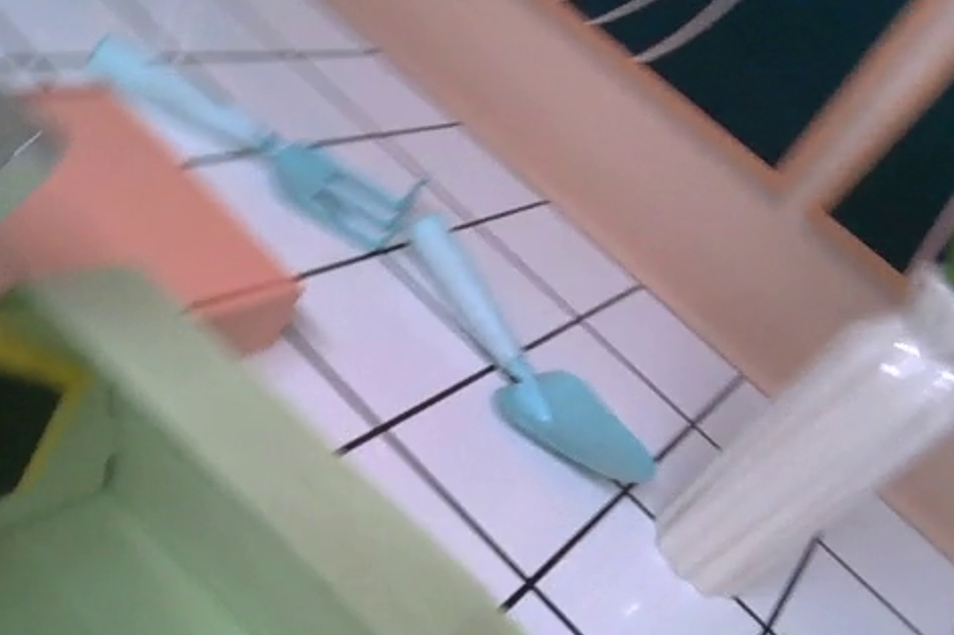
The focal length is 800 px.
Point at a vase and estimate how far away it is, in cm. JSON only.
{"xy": [896, 382], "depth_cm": 31.4}
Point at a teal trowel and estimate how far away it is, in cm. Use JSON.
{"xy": [555, 408], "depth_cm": 44.1}
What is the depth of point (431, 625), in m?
0.181
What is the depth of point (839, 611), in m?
0.446
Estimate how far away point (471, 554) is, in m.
0.356
